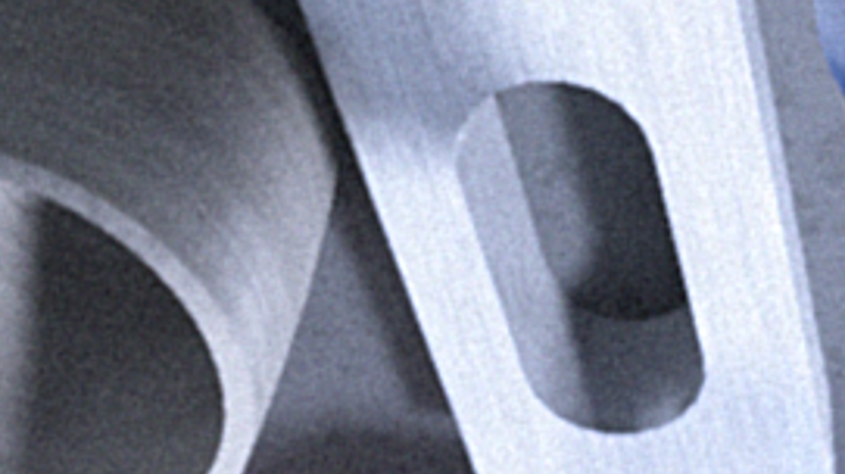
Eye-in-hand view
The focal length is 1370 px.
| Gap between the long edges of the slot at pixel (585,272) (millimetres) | 30 |
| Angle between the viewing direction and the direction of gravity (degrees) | 38 |
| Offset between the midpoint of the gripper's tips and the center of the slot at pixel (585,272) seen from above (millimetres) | 11 |
